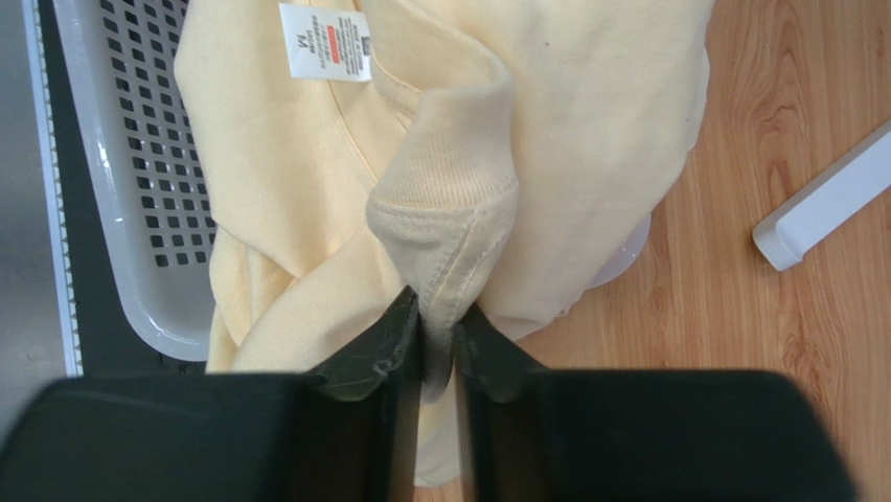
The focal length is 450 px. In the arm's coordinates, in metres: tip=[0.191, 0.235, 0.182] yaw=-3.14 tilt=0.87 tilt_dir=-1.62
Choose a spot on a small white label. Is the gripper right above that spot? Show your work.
Small white label: at (326, 33)
Going straight down, the gripper lands at: (438, 301)
Error right in the picture ≈ -0.037 m
Error up in the picture ≈ 0.090 m
Picture right, in the arm's axes = (cos(yaw), sin(yaw)) = (cos(-3.14), sin(-3.14)) = (-1.000, -0.002)
Picture up, in the arm's axes = (-sin(yaw), cos(yaw)) = (0.002, -1.000)
Move = error right × picture right + error up × picture up = -0.037 × (-1.000, -0.002) + 0.090 × (0.002, -1.000) = (0.037, -0.090) m
Target = tip + move = (0.191, 0.235) + (0.037, -0.090) = (0.228, 0.145) m
Length of the move = √(0.037² + (-0.090)²) = 0.097 m
Lined up (within 0.02 m)? 0.097 ≥ 0.02, so no
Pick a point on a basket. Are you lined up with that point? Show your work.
Basket: at (118, 33)
Going straight down, the gripper lands at: (438, 301)
Error right in the picture ≈ -0.164 m
Error up in the picture ≈ 0.131 m
Picture right, in the arm's axes = (cos(yaw), sin(yaw)) = (cos(-3.14), sin(-3.14)) = (-1.000, -0.002)
Picture up, in the arm's axes = (-sin(yaw), cos(yaw)) = (0.002, -1.000)
Move = error right × picture right + error up × picture up = -0.164 × (-1.000, -0.002) + 0.131 × (0.002, -1.000) = (0.164, -0.131) m
Target = tip + move = (0.191, 0.235) + (0.164, -0.131) = (0.355, 0.104) m
Length of the move = √(0.164² + (-0.131)²) = 0.210 m
Lined up (within 0.02 m)? 0.210 ≥ 0.02, so no
